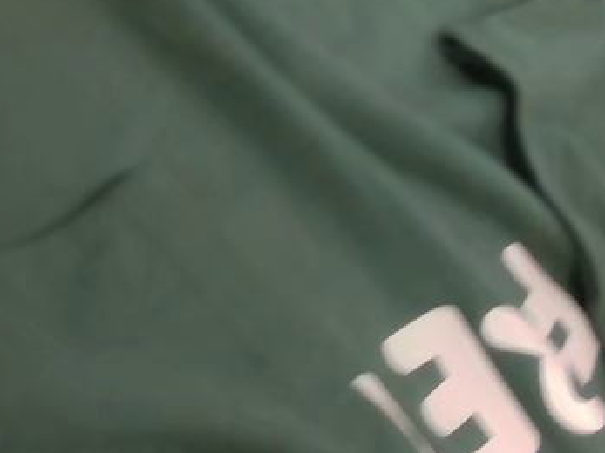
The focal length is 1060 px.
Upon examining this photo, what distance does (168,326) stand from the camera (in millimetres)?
237

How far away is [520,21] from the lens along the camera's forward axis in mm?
413

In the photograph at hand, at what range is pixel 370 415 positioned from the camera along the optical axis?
277mm

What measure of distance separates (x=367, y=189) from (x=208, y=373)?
0.091 m

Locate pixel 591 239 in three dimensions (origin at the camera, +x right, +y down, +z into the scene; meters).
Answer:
(0.096, 0.005, 0.371)

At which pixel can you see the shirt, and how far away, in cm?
(86,225), 23.6 cm

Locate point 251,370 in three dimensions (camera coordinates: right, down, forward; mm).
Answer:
(-12, 34, 249)

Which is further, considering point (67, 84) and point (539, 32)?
point (539, 32)

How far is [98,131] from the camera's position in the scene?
0.260 m

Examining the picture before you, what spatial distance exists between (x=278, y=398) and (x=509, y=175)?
0.151m

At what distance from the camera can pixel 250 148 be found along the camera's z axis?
0.296 m

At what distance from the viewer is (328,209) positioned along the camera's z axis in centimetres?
30.2

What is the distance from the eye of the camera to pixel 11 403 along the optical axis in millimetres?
194

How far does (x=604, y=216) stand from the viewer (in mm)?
388

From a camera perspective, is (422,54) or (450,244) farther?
(422,54)

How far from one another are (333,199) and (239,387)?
3.19 inches

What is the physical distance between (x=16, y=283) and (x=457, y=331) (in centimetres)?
14.7

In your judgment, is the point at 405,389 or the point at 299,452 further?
the point at 405,389
